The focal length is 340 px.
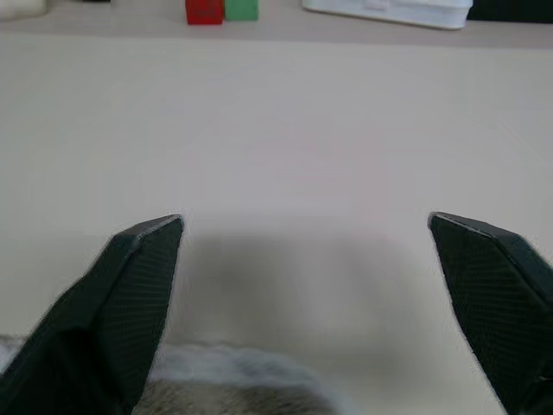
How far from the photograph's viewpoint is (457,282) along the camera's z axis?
8.5cm

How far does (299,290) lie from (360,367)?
0.036 meters

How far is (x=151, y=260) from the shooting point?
0.252 feet

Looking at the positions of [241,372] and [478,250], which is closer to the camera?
[478,250]

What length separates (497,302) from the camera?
7.0 cm

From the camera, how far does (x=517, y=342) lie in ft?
0.210

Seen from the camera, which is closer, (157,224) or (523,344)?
(523,344)

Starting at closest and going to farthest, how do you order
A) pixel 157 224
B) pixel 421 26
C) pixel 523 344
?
pixel 523 344
pixel 157 224
pixel 421 26

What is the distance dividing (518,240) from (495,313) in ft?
0.052

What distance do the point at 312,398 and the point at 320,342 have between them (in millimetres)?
18

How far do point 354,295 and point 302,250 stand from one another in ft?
0.094

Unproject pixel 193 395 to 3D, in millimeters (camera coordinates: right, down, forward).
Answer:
(-24, 56, 101)

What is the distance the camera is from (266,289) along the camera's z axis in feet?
0.428

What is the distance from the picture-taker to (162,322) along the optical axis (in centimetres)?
8.1

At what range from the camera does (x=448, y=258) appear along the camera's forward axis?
0.090 m

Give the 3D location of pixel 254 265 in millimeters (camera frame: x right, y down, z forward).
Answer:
(-8, 24, 137)

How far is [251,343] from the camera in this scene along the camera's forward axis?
11.5 cm

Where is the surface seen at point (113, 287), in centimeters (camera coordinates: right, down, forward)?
(-2.9, 1.5, 6.2)

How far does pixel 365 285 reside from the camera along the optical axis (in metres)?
0.129

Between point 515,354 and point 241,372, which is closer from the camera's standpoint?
point 515,354

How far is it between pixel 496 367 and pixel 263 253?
0.089 meters

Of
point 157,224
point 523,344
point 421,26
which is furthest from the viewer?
point 421,26
